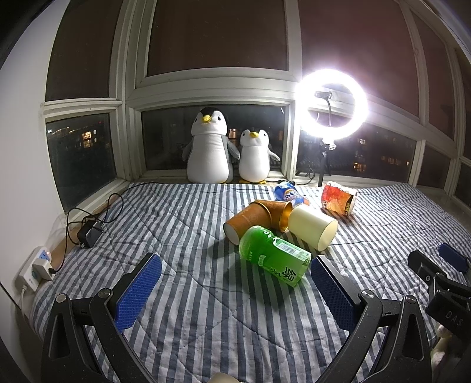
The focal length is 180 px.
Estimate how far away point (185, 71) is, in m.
0.554
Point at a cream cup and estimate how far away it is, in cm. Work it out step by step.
Location: (313, 231)
Opposite edges: (302, 240), (321, 211)
Apparent size = sqrt((321 - 302)^2 + (240 - 211)^2) = 35 px
Real size: about 7.1 cm
Depth = focal length * real size / apparent size = 180 * 7.1 / 35 = 36.5 cm
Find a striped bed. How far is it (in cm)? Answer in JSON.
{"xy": [182, 224], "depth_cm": 43.4}
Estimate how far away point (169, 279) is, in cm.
27.9
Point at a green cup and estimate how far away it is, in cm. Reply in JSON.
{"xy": [273, 256], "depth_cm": 27.3}
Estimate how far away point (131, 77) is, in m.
0.544
